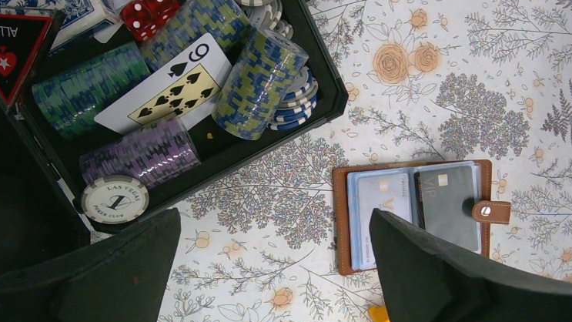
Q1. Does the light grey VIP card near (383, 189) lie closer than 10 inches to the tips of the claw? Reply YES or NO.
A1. YES

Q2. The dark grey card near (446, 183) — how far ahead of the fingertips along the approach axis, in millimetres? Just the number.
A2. 119

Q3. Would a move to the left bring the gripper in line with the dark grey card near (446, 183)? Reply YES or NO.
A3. NO

